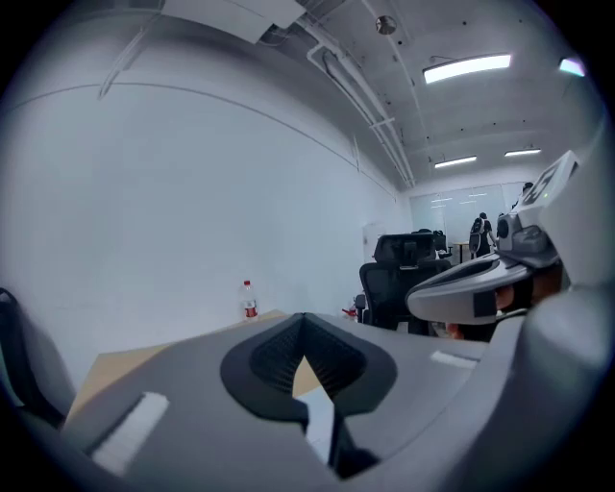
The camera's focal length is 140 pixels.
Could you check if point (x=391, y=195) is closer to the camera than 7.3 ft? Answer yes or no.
No.

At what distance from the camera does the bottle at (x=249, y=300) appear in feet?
Approx. 2.3 ft.

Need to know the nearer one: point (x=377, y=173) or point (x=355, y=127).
Point (x=355, y=127).

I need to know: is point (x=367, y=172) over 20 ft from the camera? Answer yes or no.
No.

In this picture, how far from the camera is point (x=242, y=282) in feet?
Approx. 2.4 ft.

